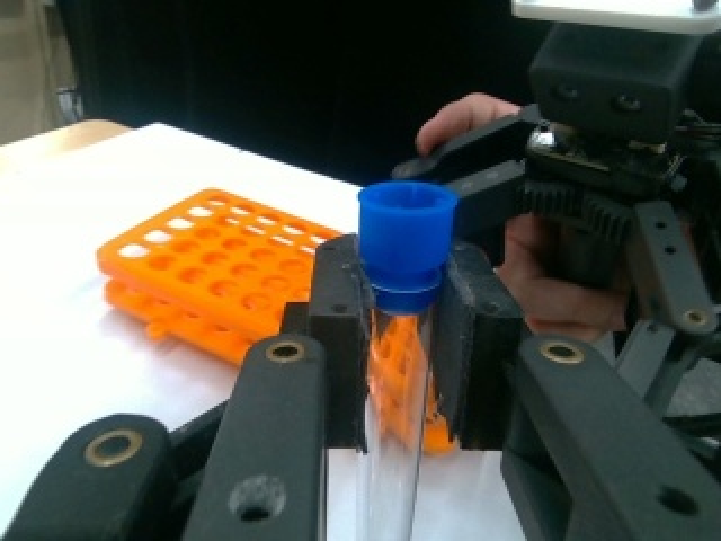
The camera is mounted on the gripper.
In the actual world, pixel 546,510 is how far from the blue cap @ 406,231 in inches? About 1.9 in, straight-line.
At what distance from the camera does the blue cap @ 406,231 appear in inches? I'd say 3.5 in.
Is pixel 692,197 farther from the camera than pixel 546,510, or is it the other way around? Pixel 692,197 is more distant.
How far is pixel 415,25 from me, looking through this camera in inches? Close to 39.7 in.
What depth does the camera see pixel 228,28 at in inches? That's 47.3 in.
